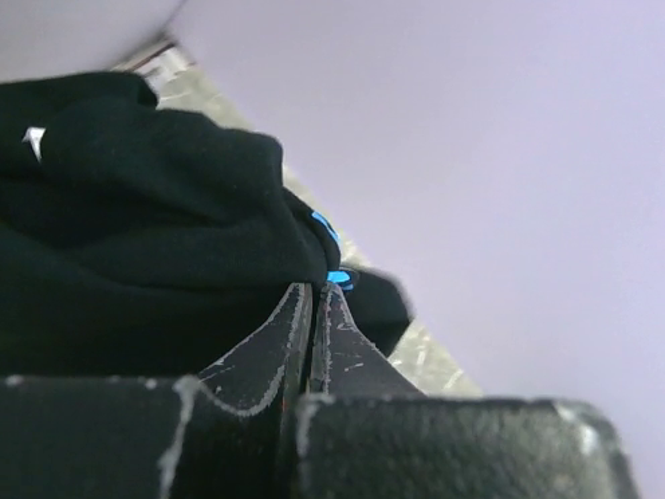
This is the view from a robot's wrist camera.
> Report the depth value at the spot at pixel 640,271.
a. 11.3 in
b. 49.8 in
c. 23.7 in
c
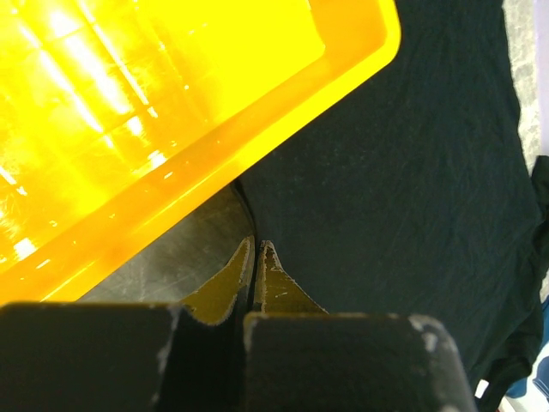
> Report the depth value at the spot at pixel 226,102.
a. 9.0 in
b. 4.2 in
a
